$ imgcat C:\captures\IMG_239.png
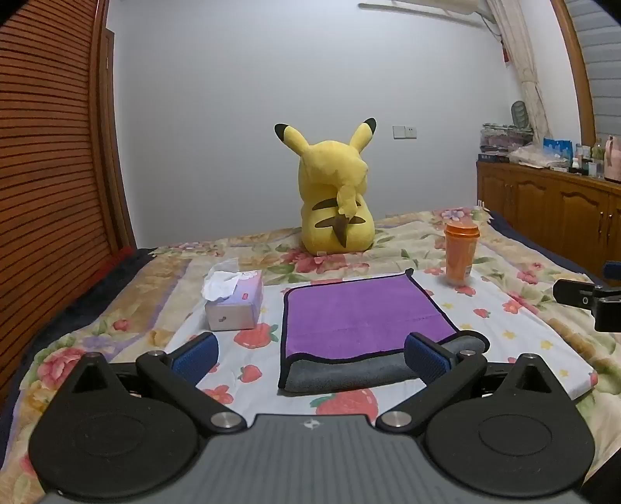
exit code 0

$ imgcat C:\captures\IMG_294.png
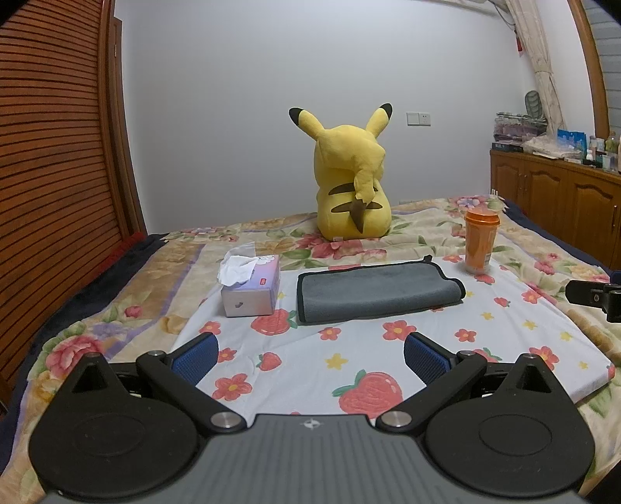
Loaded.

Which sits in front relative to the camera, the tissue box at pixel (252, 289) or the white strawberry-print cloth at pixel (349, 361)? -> The white strawberry-print cloth is nearer.
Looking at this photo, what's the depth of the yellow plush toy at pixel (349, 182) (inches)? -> Close to 32.3 inches.
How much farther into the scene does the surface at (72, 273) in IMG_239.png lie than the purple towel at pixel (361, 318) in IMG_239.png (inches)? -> Close to 3.6 inches.
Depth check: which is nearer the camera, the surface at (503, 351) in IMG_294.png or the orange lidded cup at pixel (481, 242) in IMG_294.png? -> The surface at (503, 351) in IMG_294.png is nearer the lens.
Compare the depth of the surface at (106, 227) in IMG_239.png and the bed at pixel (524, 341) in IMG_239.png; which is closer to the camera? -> the bed at pixel (524, 341) in IMG_239.png
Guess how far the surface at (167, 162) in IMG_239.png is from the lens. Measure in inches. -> Looks like 64.7 inches.
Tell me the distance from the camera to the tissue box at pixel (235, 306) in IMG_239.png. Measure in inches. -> 19.4 inches.
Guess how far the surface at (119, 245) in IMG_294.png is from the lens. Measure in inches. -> Somewhere near 31.7 inches.
